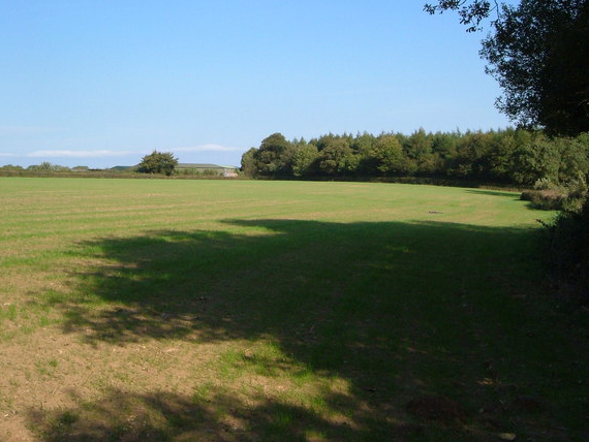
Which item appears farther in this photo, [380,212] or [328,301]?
[380,212]

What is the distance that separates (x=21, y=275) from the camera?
36.3 feet

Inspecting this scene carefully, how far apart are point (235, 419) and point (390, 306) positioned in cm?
505

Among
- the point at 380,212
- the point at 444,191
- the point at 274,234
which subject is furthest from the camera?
the point at 444,191

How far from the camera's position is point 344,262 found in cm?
1400

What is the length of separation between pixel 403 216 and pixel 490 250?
13.8 m

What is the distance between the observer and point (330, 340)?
24.8 feet

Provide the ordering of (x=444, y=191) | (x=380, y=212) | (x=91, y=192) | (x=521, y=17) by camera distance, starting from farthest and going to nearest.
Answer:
(x=444, y=191), (x=91, y=192), (x=380, y=212), (x=521, y=17)

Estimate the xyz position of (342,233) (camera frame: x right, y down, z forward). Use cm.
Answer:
(194, 52, 2054)

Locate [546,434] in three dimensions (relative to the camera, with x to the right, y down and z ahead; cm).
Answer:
(243, 206, 493)

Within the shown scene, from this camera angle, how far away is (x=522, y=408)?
5471 millimetres

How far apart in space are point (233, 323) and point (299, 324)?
1.06 meters

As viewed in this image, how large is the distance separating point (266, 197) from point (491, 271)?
115 ft

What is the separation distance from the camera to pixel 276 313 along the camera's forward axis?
8885 millimetres

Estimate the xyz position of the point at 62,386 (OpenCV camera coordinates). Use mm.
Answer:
(-2529, 1808, 5646)

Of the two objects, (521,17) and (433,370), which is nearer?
(433,370)

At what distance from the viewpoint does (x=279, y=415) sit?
16.9 feet

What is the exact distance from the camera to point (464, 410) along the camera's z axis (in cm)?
540

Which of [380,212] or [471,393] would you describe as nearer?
[471,393]

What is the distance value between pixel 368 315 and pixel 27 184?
59.2m

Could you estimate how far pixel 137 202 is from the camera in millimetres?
35039

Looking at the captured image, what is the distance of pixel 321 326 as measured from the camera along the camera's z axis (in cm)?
818

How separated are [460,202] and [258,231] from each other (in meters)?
31.8
